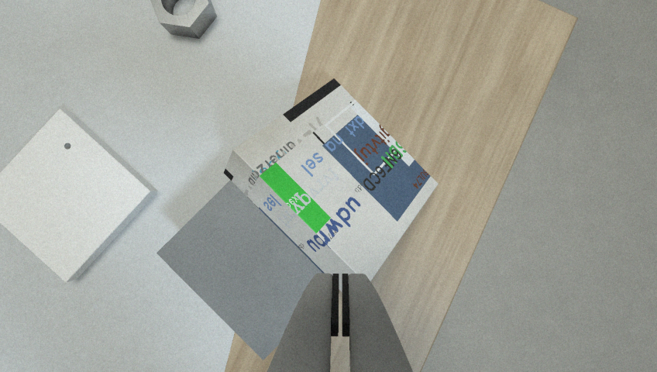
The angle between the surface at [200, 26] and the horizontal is 90 degrees.
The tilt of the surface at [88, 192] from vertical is 90 degrees.
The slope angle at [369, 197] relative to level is 35 degrees.
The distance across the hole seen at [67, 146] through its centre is 5 millimetres.
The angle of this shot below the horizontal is 89 degrees.
